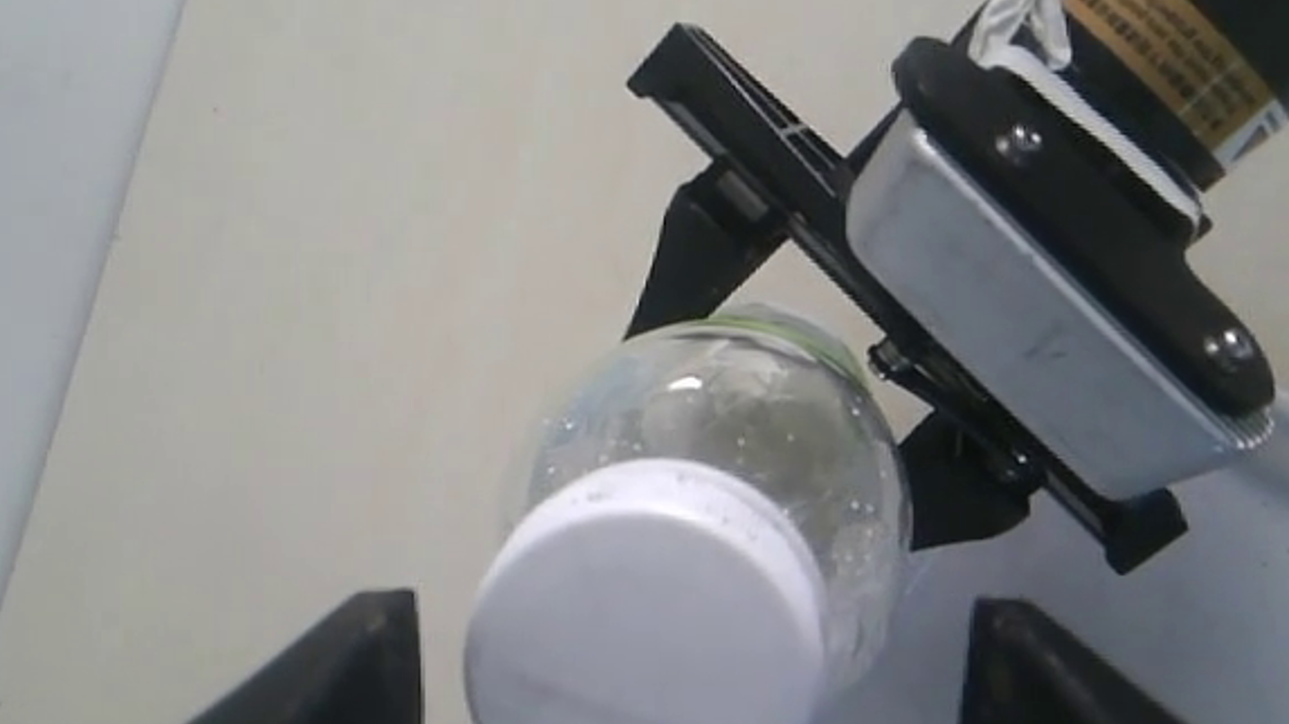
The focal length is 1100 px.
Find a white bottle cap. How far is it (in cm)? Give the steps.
Location: (646, 644)
Opposite edges: (466, 650), (824, 650)
Apparent size = 824 − 466 = 358 px
Actual size ≈ 3.4 cm
Distance from the camera = focal length × actual size / apparent size = 1100 × 3.4 / 358 = 10.4 cm
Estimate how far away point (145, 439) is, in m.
0.422
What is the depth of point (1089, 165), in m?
0.171
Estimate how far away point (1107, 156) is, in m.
0.179
